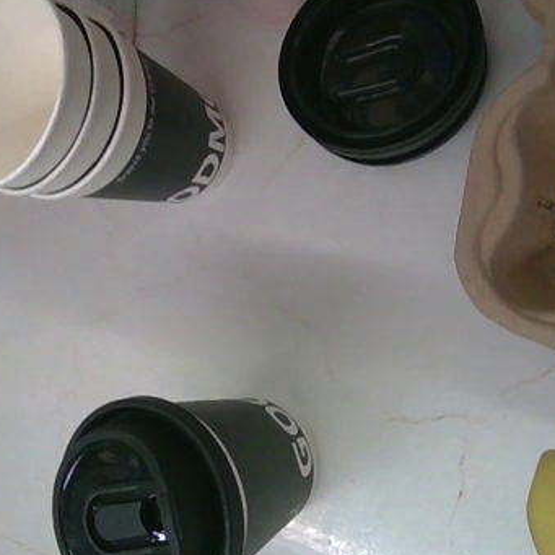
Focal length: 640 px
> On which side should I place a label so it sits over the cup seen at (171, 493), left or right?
left
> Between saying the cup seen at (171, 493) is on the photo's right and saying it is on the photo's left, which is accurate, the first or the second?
the second
